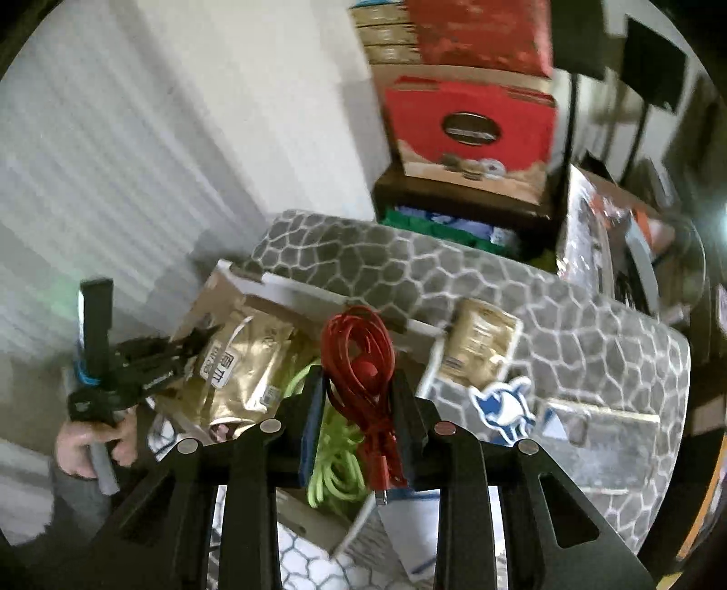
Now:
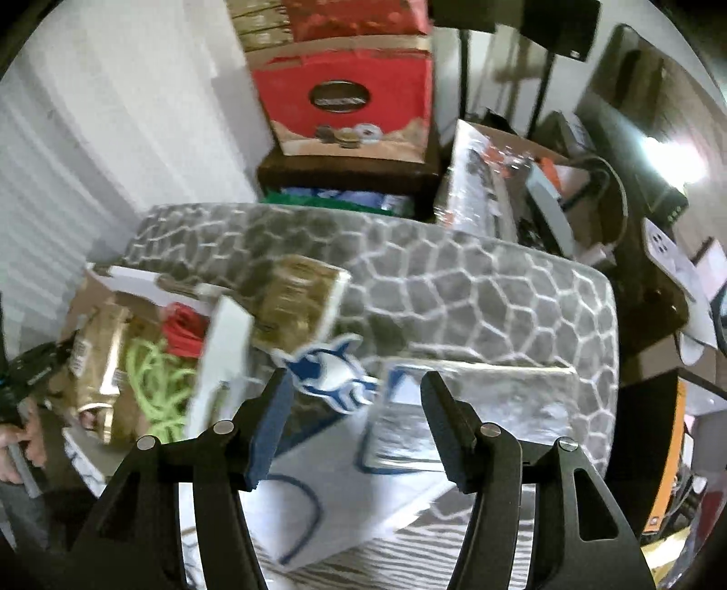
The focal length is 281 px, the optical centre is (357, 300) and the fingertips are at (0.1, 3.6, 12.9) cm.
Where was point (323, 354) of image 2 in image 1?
[504, 394]
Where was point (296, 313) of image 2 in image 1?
[483, 355]
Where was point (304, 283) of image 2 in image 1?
[491, 328]
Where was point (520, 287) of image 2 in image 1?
[633, 349]
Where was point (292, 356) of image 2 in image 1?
[483, 394]
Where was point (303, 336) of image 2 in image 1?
[487, 376]
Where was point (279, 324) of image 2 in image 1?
[466, 363]
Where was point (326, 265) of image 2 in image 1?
[506, 314]
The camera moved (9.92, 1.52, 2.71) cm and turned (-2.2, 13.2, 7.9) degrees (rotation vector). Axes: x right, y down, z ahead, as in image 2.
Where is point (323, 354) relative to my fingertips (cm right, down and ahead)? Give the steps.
Same point in image 1: (504, 394)
Lens distortion: too large to triangulate
Depth ≈ 18.5 cm
Right of the camera = (x - centre x) · depth / focal length = (323 - 357) · 18.5 / 281 = -2.2 cm
Down from the camera = (y - centre y) · depth / focal length = (354 - 300) · 18.5 / 281 = 3.6 cm
Offset = (right, down, depth) - fingertips = (-2.2, 3.6, 18.5) - (0.1, 3.6, 12.9) = (-2.3, 0.0, 5.6) cm
Between the fingers? no
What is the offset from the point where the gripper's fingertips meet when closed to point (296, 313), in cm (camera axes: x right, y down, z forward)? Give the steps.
Same point in image 1: (483, 355)
Lens distortion: too large to triangulate
Depth ≈ 19.8 cm
Right of the camera = (x - centre x) · depth / focal length = (296 - 357) · 19.8 / 281 = -4.3 cm
Down from the camera = (y - centre y) · depth / focal length = (313 - 300) · 19.8 / 281 = 0.9 cm
Offset = (right, down, depth) - fingertips = (-4.3, 0.9, 19.8) - (0.1, 3.6, 12.9) = (-4.4, -2.7, 6.9) cm
Between the fingers? no
